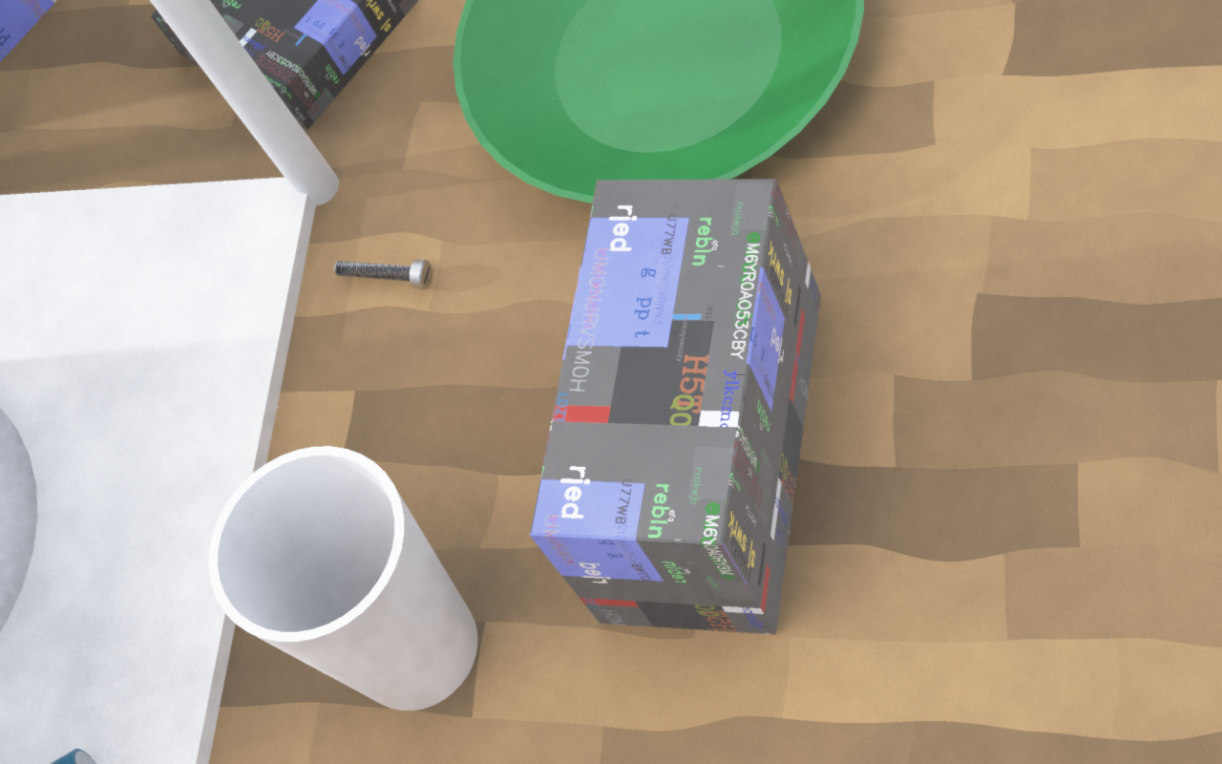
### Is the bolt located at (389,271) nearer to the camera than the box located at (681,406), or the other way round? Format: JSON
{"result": "box"}

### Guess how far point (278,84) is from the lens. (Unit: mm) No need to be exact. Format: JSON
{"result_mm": 833}

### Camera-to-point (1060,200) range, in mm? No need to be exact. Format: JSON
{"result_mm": 745}

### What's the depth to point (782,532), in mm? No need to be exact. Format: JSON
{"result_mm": 704}

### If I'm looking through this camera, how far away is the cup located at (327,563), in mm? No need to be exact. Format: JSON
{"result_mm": 709}

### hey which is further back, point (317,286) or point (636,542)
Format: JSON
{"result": "point (317,286)"}

